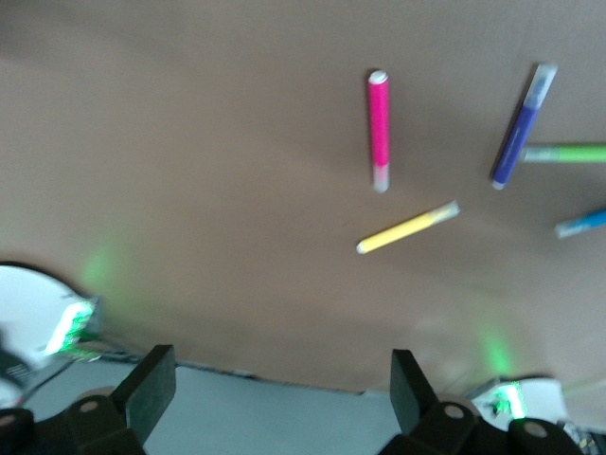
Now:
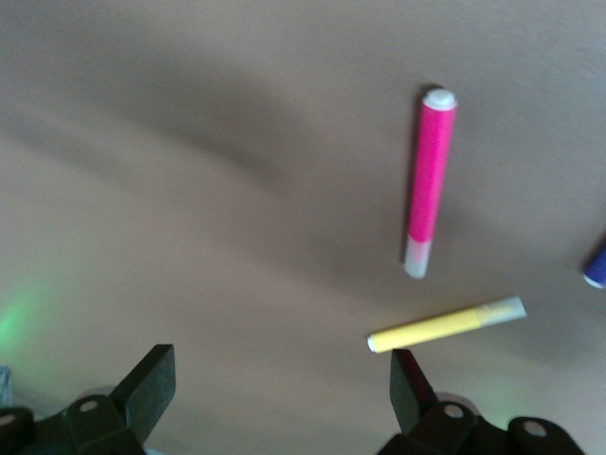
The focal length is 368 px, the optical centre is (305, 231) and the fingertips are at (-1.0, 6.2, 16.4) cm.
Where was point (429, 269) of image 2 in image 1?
[390, 183]
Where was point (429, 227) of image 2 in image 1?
[385, 156]
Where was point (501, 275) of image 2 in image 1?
[439, 186]
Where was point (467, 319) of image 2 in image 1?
[423, 221]
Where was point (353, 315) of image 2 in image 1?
[345, 227]
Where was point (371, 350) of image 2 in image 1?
[361, 253]
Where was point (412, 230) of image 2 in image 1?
[375, 160]
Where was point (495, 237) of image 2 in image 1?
[430, 159]
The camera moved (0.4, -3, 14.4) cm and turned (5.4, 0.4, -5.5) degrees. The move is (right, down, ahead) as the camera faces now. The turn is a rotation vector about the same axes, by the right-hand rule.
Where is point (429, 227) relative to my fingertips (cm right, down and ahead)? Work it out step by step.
In image 1: (385, 156)
Lens distortion: small
With the camera's turn undone = (385, 156) rotated by (-5.4, -0.4, 5.5) degrees = (386, 199)
Parallax in x = 386 - 429 = -43 px
Pixels from centre = 386 - 305 = 81 px
Depth = (focal length · move right - pixels from centre · move ahead) / parallax = (368 · 0.4 - 81 · 14.4) / (-43) = (147.2 - 1166.4) / (-43) = -1019.2 / (-43) = 23.7 cm
Right of the camera = (x - centre x) · depth / focal length = (429 - 305) · 23.7 / 368 = 8.0 cm
Down from the camera = (y - centre y) · depth / focal length = (227 - 231) · 23.7 / 368 = -0.3 cm
From the fingertips = (right, down, depth) - fingertips = (8.0, -0.3, 23.7) - (-1.0, 6.2, 16.4) = (9.0, -6.5, 7.3) cm
Is that point where the fingertips would close? no
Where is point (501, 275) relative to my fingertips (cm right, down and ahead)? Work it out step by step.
In image 1: (439, 186)
Lens distortion: small
With the camera's turn undone = (439, 186) rotated by (-5.4, -0.4, 5.5) degrees = (437, 234)
Parallax in x = 437 - 501 = -64 px
Pixels from centre = 437 - 305 = 132 px
Depth = (focal length · move right - pixels from centre · move ahead) / parallax = (368 · 0.4 - 132 · 14.4) / (-64) = (147.2 - 1900.8) / (-64) = -1753.6 / (-64) = 27.4 cm
Right of the camera ≈ 14.8 cm
Down from the camera ≈ 3.3 cm
From the fingertips = (right, down, depth) - fingertips = (14.8, 3.3, 27.4) - (-1.0, 6.2, 16.4) = (15.8, -2.9, 11.0) cm
Is that point where the fingertips would close? no
